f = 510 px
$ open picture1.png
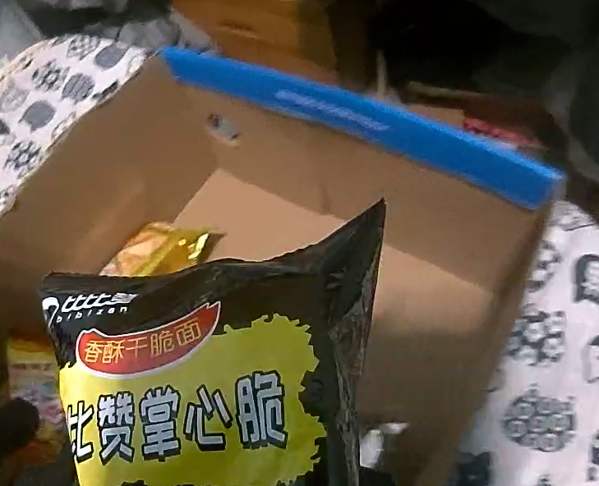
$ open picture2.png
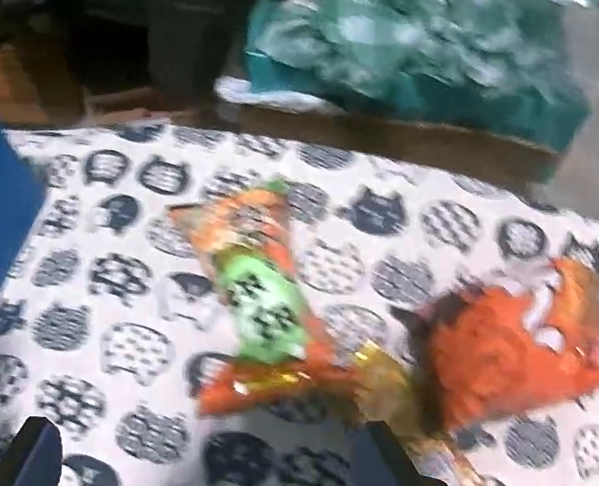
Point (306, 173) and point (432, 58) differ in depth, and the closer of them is point (306, 173).
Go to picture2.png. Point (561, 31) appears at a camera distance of 37.9 centimetres.
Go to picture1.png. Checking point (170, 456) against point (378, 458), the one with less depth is point (170, 456).
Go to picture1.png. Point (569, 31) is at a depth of 45.1 centimetres.
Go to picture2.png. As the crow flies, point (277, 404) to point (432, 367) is 9.4 centimetres.
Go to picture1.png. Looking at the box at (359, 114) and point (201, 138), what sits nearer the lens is the box at (359, 114).
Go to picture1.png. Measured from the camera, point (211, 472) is 8.2 centimetres away.
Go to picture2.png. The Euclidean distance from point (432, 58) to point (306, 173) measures 17.4 centimetres.
